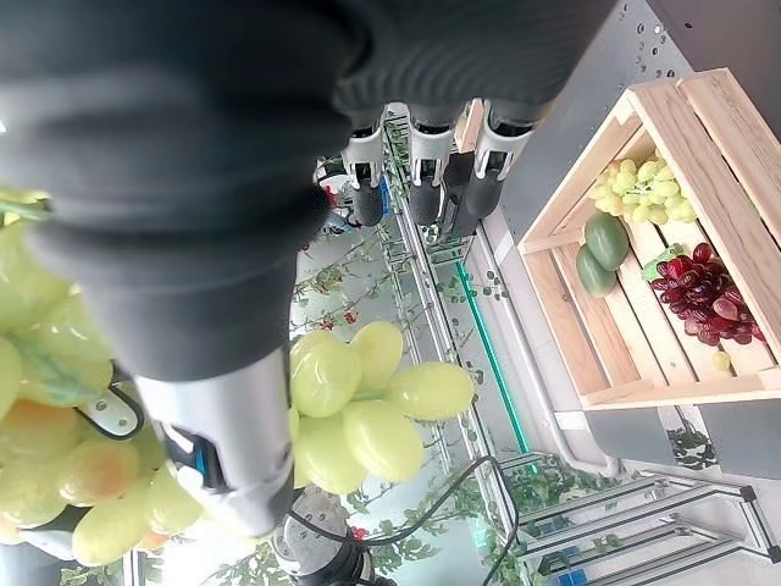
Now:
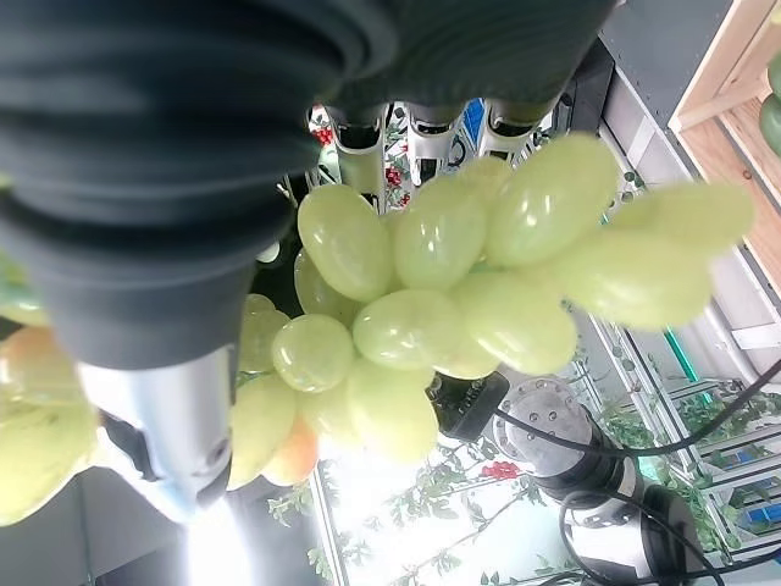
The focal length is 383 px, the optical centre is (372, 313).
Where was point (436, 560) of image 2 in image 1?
out of view
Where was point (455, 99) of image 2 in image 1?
moved
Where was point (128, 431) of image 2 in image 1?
on the gripper
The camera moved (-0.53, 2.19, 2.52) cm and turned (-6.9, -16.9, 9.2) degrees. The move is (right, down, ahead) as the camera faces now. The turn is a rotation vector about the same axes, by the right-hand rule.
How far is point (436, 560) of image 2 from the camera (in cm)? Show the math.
Match in image 1: out of view, so can't triangulate
Estimated depth ≈ 99.4 cm
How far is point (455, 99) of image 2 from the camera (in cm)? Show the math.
Match in image 1: it moved, so can't triangulate
Estimated depth ≈ 8.5 cm
